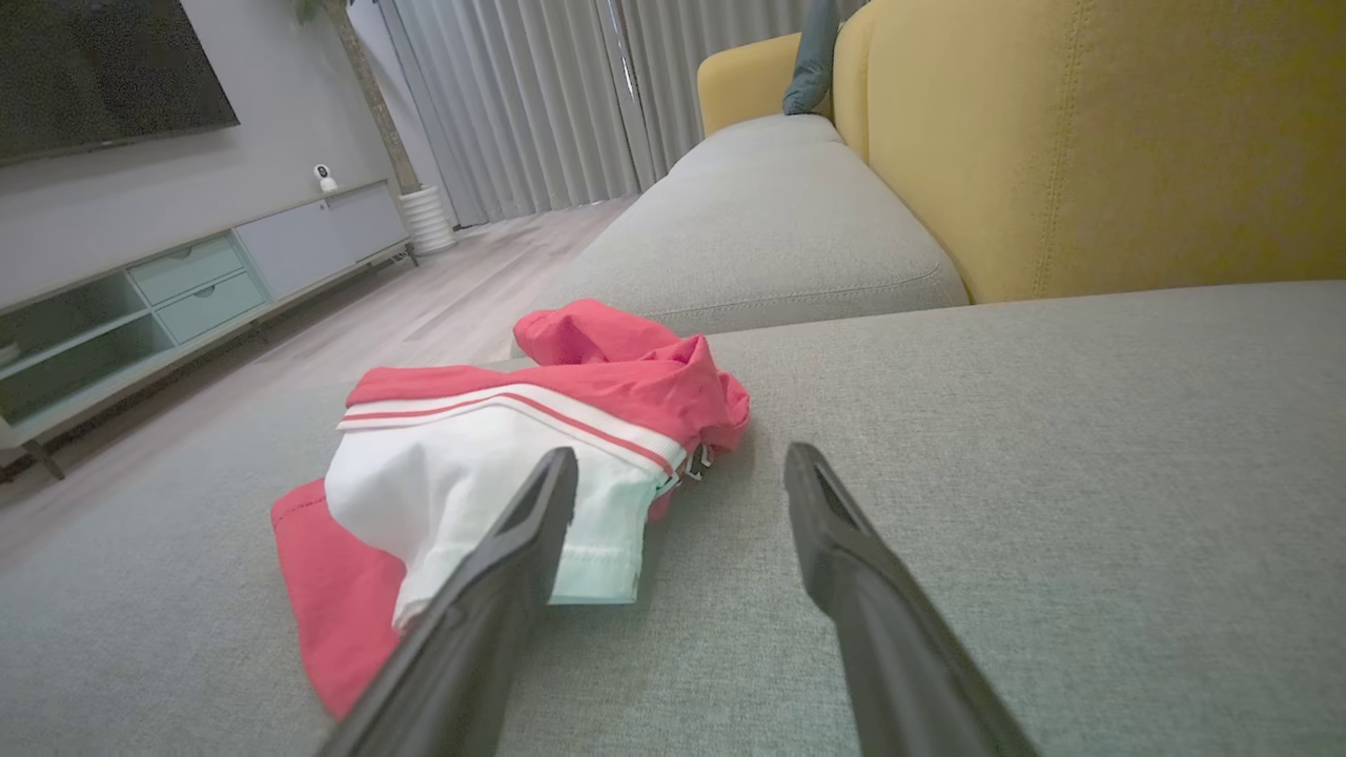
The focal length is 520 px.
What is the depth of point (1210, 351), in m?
0.258
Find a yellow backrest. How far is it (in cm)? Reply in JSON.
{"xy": [1105, 138], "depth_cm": 39.1}
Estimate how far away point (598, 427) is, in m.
0.206
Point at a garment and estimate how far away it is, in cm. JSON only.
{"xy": [624, 395], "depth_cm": 21.7}
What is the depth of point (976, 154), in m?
0.536
